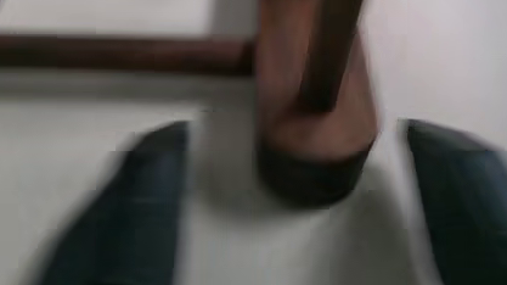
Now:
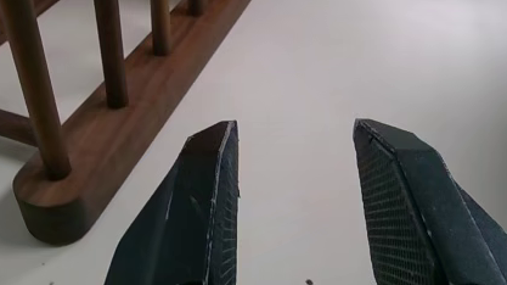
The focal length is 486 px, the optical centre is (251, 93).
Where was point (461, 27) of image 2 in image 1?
out of view
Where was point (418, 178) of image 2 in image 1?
on the gripper
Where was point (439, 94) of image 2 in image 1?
out of view
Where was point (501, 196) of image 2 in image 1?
out of view
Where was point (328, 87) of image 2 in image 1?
out of view
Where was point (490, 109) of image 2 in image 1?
out of view
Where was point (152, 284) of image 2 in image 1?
on the gripper
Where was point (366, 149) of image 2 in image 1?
on the gripper
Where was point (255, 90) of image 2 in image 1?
out of view
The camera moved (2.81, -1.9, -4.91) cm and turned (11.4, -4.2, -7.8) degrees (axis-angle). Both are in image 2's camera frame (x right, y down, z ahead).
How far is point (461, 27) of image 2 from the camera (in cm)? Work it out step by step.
Same point in image 1: out of view, so can't triangulate
Depth by eye ≈ 29.3 cm
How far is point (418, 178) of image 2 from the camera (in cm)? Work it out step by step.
Same point in image 1: it moves with the camera, so can't triangulate
Depth by eye ≈ 7.2 cm
